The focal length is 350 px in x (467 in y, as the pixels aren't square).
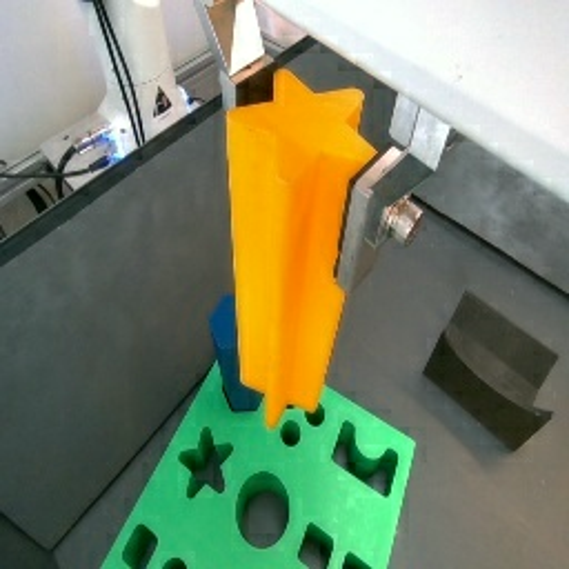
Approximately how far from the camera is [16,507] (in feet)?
1.141

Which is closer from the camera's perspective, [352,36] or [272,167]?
[352,36]

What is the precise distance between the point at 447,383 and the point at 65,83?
853 mm

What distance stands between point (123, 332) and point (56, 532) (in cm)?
17.0

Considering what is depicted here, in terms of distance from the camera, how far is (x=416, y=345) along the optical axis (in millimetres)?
478

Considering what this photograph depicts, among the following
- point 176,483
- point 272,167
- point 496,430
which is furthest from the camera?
point 496,430

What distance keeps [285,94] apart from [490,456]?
0.414 metres

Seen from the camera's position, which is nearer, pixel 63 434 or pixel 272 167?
pixel 272 167

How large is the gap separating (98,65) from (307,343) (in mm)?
828

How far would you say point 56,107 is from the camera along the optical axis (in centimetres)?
75.0

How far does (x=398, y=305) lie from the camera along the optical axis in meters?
0.512

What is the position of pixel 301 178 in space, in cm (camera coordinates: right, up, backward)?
(0.8, 2.9, -12.6)

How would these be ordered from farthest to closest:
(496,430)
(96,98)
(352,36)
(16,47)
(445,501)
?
(96,98) > (16,47) > (496,430) > (445,501) > (352,36)

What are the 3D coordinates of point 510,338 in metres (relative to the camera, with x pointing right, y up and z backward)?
(0.304, -0.051, -0.451)

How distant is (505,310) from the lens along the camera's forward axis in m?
0.504

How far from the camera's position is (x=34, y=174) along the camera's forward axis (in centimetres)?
63.2

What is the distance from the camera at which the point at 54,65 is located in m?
0.718

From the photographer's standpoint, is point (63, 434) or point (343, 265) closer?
point (343, 265)

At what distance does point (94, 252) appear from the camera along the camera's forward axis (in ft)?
1.269

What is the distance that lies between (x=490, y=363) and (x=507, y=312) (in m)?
0.087

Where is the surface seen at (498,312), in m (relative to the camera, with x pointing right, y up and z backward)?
(0.294, -0.025, -0.459)

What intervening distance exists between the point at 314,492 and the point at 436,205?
1.414 ft

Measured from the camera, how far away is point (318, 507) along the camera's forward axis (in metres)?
0.336
